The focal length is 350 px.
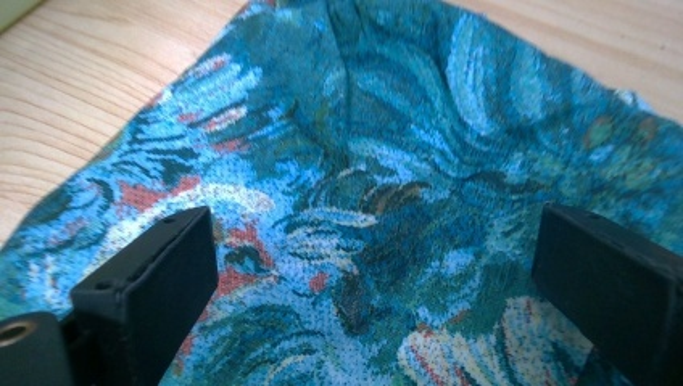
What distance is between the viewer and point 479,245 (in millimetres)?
109

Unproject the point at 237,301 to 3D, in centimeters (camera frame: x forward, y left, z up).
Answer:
(10.8, 3.2, -3.4)

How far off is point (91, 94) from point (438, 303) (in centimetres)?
17.3

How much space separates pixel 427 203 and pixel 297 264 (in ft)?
0.15

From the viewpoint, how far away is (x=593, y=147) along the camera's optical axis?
99 mm

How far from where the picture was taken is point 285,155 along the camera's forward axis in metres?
0.12

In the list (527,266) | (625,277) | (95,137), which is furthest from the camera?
(95,137)

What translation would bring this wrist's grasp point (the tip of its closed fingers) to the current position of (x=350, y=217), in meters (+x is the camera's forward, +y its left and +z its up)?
(0.000, 0.006, -0.001)

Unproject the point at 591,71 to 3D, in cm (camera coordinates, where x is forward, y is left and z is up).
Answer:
(16.1, -11.6, 5.6)

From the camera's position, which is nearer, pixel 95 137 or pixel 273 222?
pixel 273 222

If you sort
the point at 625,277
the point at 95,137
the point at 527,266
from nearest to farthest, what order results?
the point at 625,277
the point at 527,266
the point at 95,137

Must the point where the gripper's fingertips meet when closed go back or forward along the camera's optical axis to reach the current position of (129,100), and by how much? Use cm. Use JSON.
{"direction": "forward", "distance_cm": 4.6}

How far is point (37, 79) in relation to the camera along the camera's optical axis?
0.537 feet

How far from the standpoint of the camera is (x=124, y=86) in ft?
0.53

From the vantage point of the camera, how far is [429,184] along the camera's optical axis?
4.52 inches

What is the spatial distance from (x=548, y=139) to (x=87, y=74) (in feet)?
0.64

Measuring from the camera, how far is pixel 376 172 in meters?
0.12

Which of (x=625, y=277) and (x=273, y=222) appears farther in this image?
(x=273, y=222)

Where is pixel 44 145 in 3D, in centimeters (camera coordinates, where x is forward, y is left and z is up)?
(14.9, 12.7, 2.0)

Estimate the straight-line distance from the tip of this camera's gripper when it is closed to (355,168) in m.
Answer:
0.02

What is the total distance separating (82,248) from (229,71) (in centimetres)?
7.5

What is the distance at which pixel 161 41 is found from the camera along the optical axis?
173 millimetres

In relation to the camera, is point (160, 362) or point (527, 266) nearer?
point (160, 362)

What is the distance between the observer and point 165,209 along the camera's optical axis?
114 millimetres

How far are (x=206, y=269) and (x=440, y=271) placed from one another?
69 millimetres

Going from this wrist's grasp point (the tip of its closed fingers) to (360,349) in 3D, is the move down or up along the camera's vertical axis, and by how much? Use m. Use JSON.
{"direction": "down", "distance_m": 0.039}

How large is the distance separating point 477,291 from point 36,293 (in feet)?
0.42
